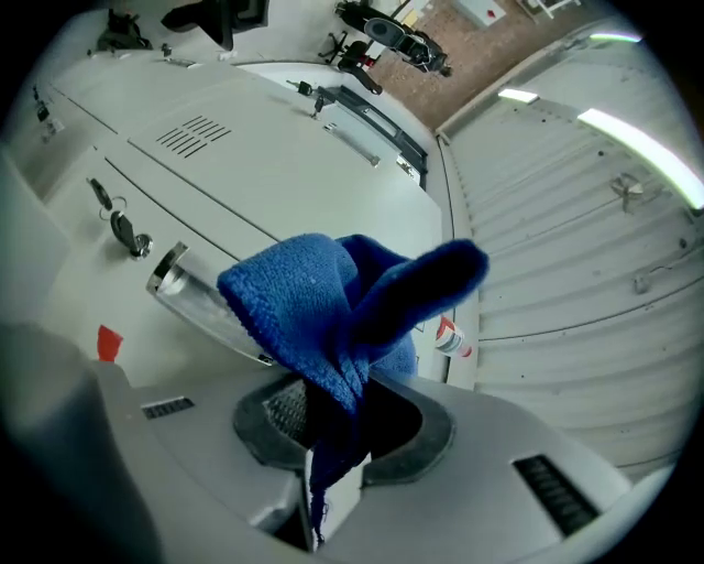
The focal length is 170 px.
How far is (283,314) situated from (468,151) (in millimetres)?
3179

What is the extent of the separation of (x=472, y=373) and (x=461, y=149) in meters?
3.105

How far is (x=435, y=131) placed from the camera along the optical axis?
247.4cm

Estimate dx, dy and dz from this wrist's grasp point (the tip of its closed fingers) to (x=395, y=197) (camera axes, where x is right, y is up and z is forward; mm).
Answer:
(93, 205, 189)

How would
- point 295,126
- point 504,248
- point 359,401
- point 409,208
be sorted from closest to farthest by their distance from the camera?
point 359,401 → point 295,126 → point 409,208 → point 504,248

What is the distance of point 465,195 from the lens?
163.8cm

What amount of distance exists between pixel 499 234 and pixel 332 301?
1.673m

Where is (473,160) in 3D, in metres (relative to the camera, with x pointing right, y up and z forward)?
(1.689, 1.603, 1.690)

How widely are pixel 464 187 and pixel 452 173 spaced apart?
0.407 meters

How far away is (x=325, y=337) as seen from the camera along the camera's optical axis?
0.079 meters

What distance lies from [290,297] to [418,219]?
1.074 feet

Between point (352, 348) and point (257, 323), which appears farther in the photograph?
point (352, 348)

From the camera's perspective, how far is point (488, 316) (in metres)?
0.953

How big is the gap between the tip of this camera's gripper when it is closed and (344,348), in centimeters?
3.0

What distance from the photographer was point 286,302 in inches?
2.68

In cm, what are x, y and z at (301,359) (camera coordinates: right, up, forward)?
(-2.2, -3.7, 6.8)

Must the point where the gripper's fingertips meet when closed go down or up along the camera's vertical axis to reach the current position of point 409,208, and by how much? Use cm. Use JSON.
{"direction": "up", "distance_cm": 19.2}

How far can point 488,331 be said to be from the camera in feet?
2.977

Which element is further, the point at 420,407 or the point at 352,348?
the point at 352,348

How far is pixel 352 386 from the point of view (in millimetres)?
76

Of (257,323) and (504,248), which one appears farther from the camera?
(504,248)

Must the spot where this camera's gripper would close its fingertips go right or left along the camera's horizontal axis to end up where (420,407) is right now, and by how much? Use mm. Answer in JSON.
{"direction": "right", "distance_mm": 36}

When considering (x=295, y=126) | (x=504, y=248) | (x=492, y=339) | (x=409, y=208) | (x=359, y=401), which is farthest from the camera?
(x=504, y=248)

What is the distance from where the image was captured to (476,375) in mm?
830

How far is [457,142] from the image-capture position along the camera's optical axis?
85.53 inches

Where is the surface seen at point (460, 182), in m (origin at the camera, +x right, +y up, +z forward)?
(1.501, 1.295, 1.850)
